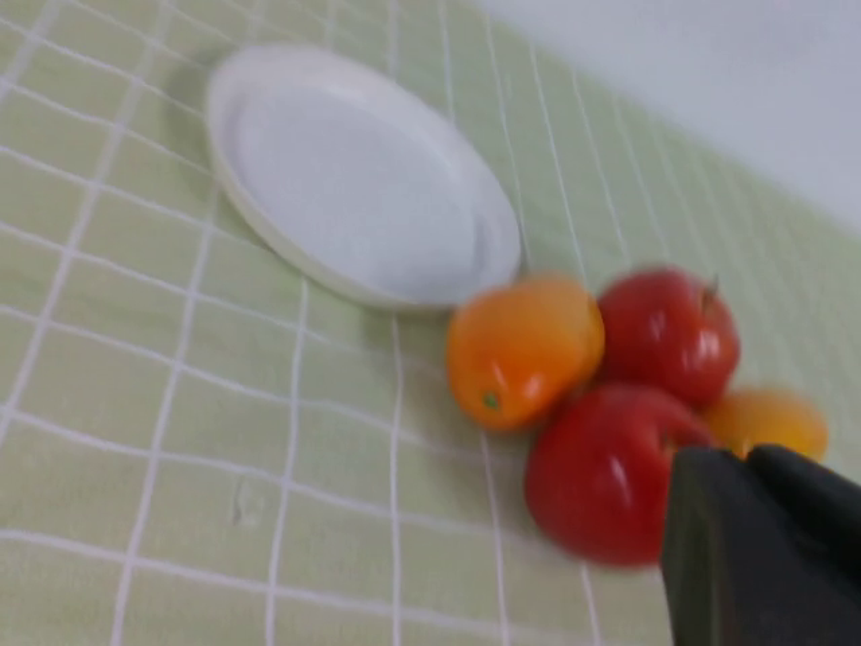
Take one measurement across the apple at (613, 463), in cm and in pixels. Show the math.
True size ≈ 7.5 cm
Edges: (572, 551), (649, 388)
Size in pixels = sqrt((649 - 572)^2 + (551 - 388)^2) = 180 px
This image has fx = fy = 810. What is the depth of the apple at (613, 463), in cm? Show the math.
Distance from the camera = focal length * true size / size in pixels = 810 * 7.5 / 180 = 33.8 cm
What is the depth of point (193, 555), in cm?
26.2
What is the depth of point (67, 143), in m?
0.34
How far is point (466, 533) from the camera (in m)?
0.33
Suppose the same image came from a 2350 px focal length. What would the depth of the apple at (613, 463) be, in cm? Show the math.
Distance from the camera = focal length * true size / size in pixels = 2350 * 7.5 / 180 = 97.9 cm
